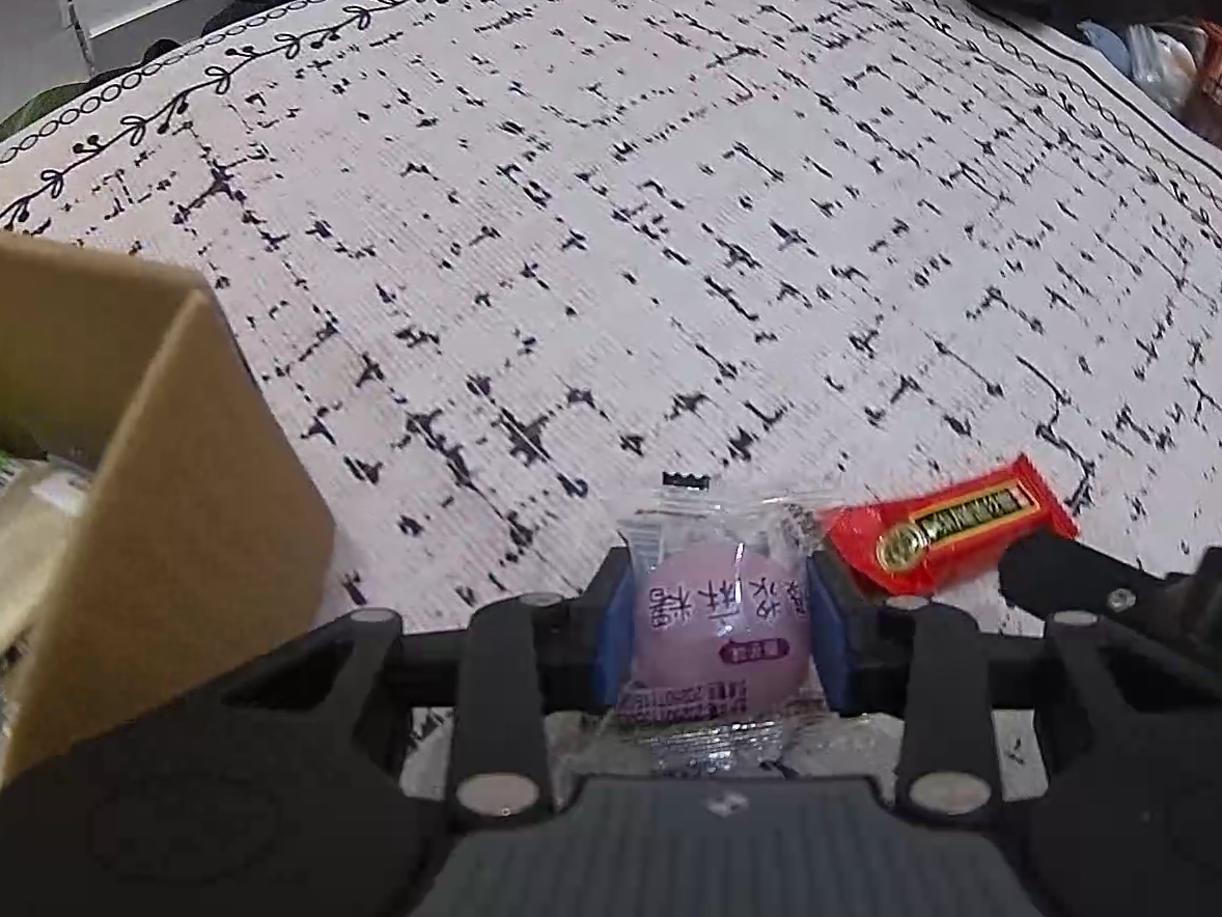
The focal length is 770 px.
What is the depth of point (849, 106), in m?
0.320
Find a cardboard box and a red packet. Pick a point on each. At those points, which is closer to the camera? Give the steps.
Cardboard box: pixel (193, 564), depth ≈ 9.5 cm
Red packet: pixel (908, 546), depth ≈ 18.9 cm
Compare the depths: 9.5 < 18.9
Answer: cardboard box
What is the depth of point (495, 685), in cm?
7.8
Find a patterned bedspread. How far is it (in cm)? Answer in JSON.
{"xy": [551, 218], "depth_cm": 24.5}
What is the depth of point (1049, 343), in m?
0.260
